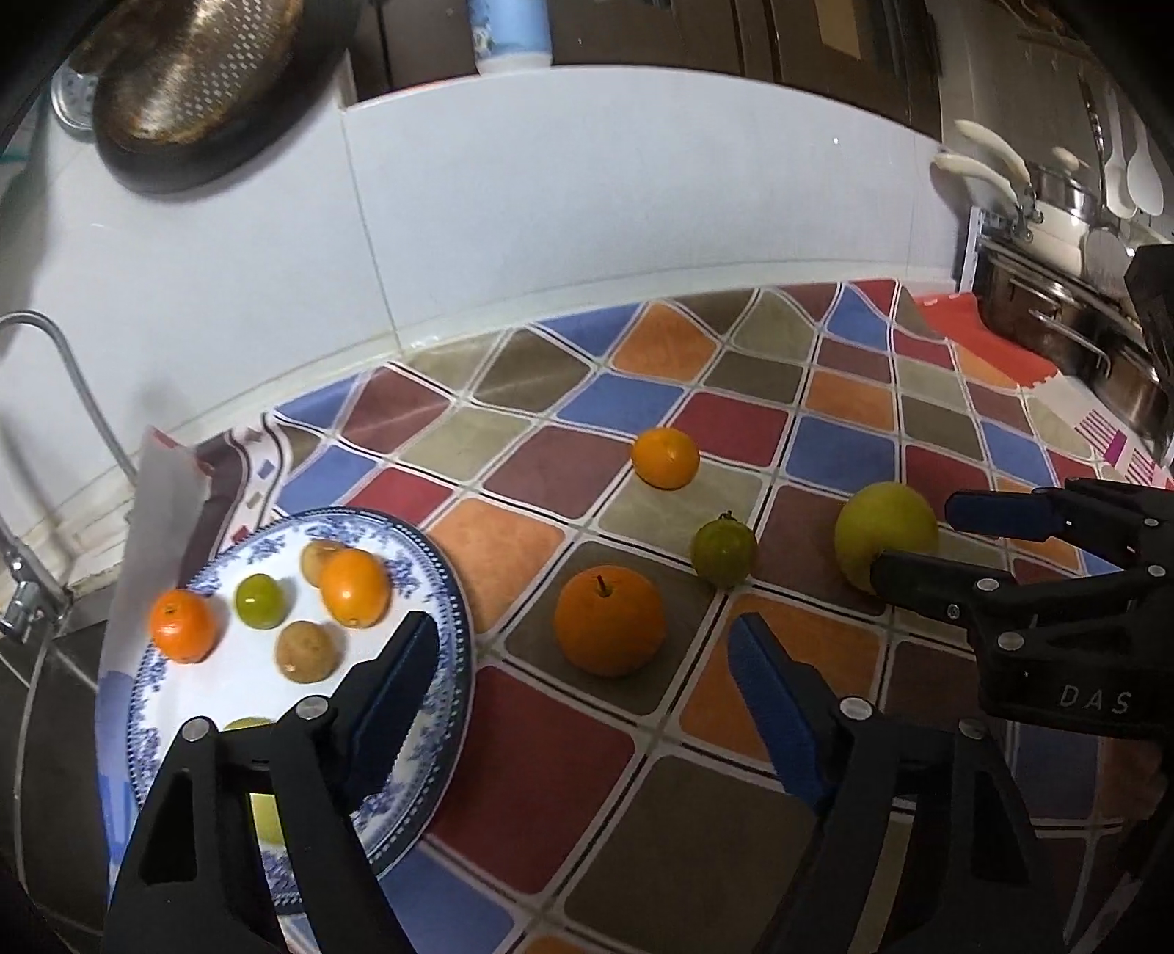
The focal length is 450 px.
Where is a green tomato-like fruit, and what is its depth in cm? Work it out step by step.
Position in the image: (723, 551)
Opposite edges: (701, 578), (746, 525)
Apparent span = √((746 - 701)² + (578 - 525)²) = 70 px
Physical span ≈ 2.9 cm
Distance from the camera = focal length · physical span / apparent span = 450 · 2.9 / 70 = 18.6 cm
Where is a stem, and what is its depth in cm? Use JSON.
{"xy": [603, 588], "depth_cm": 15.0}
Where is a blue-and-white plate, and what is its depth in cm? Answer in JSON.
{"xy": [444, 587], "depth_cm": 18.5}
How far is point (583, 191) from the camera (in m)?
0.286
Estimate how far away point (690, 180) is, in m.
0.297
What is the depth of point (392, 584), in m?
0.195
